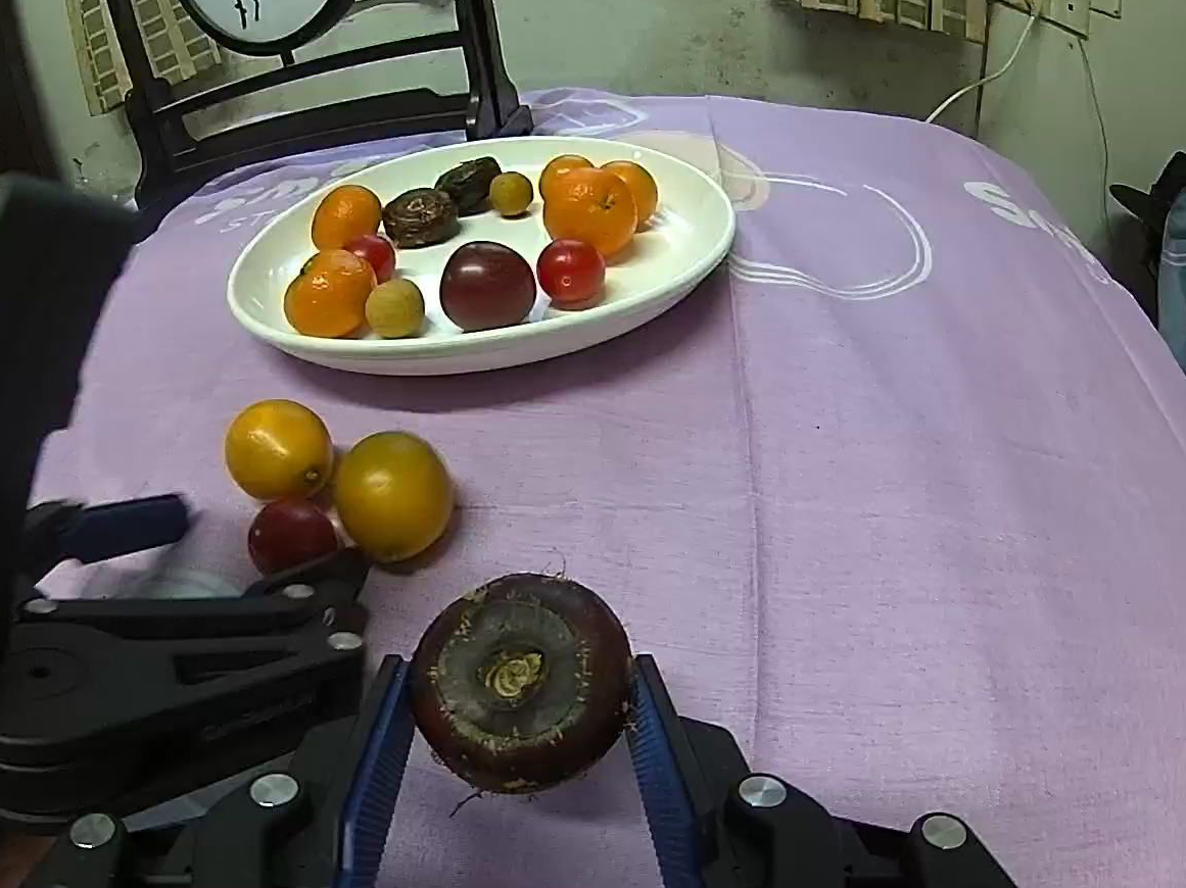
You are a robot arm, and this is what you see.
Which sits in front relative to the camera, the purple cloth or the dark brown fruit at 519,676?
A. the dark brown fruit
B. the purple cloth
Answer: A
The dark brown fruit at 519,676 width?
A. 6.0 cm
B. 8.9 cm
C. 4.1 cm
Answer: C
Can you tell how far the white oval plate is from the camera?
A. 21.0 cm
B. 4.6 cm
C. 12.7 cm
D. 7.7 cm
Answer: A
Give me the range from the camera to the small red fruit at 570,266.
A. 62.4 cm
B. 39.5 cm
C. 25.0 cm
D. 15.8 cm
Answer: C
